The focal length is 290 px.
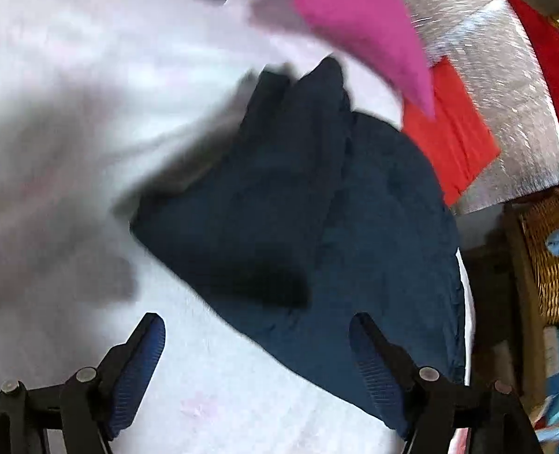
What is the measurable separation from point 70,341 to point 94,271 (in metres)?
0.04

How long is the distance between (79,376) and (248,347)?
12.2cm

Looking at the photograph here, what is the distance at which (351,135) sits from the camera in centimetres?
26.1

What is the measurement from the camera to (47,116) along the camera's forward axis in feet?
0.40

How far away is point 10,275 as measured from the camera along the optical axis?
89mm

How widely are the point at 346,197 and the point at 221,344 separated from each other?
0.431 ft

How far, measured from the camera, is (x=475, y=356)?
81.2cm

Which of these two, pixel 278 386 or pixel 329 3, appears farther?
pixel 329 3

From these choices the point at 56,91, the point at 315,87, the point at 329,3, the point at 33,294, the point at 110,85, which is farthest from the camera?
the point at 329,3

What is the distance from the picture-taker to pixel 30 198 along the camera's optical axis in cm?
10.5

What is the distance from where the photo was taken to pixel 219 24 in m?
0.29

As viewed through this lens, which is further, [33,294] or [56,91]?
[56,91]

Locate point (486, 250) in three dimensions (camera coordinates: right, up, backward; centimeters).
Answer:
(95.7, -9.4, -106.7)

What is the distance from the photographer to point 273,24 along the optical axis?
15.44 inches

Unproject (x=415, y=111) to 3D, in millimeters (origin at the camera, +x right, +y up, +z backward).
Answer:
(391, 329, -705)

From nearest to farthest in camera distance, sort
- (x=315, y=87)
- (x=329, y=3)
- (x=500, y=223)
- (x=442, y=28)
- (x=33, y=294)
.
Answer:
(x=33, y=294) → (x=315, y=87) → (x=329, y=3) → (x=442, y=28) → (x=500, y=223)

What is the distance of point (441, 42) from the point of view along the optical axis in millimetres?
679

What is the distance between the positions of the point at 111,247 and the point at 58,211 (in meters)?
0.04

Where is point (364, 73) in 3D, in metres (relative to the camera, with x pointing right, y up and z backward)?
(0.165, 0.287, -0.467)

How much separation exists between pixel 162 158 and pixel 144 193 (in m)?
0.03

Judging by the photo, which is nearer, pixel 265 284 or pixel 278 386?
pixel 265 284

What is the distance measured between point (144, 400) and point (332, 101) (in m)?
0.26

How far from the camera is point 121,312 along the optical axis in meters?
0.12
